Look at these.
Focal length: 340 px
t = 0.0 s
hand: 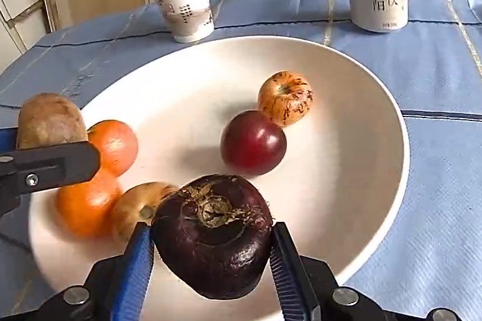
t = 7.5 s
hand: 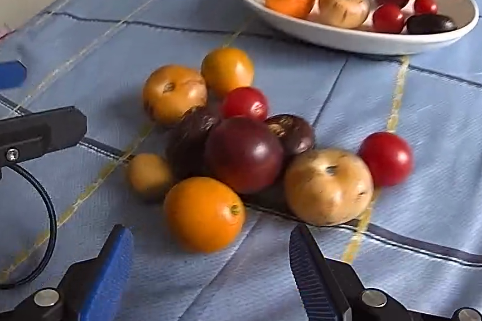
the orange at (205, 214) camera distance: 0.151 meters
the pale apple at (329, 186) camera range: 0.155 meters
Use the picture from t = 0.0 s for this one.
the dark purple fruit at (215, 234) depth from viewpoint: 0.113 meters
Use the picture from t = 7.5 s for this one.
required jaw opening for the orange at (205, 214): 0.036 meters
